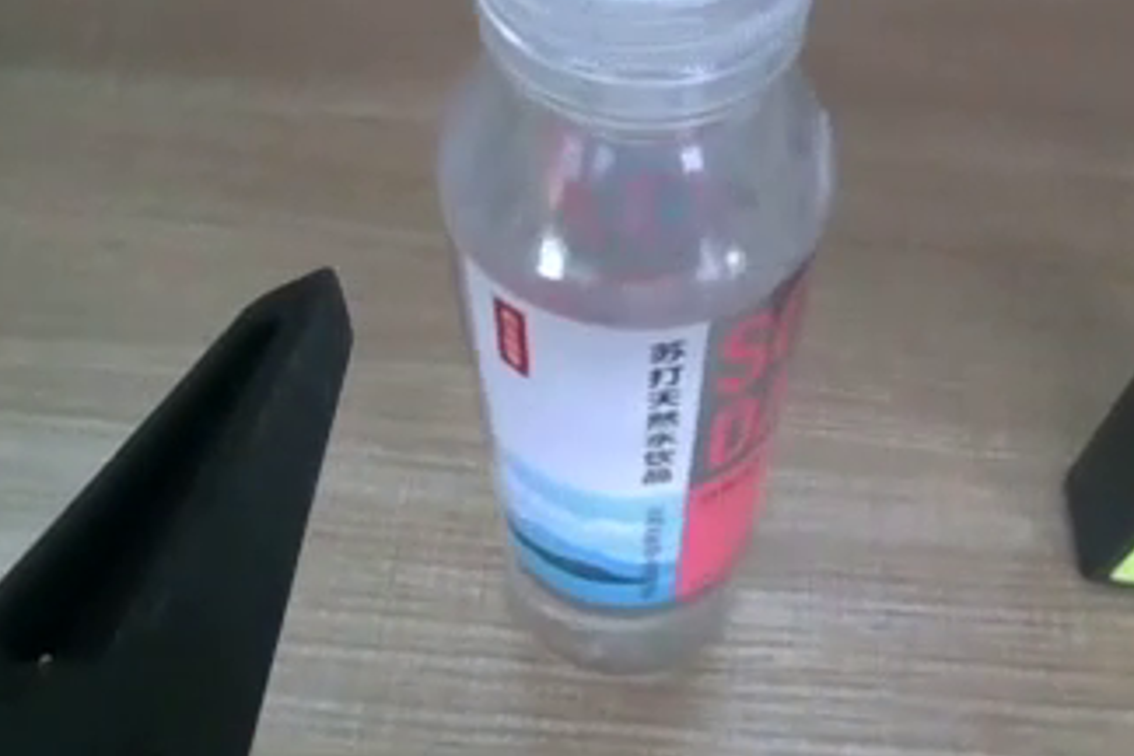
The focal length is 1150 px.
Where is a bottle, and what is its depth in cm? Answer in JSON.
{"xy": [638, 152], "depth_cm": 14.4}
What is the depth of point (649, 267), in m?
0.15
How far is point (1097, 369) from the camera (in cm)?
34.6
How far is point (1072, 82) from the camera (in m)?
0.41
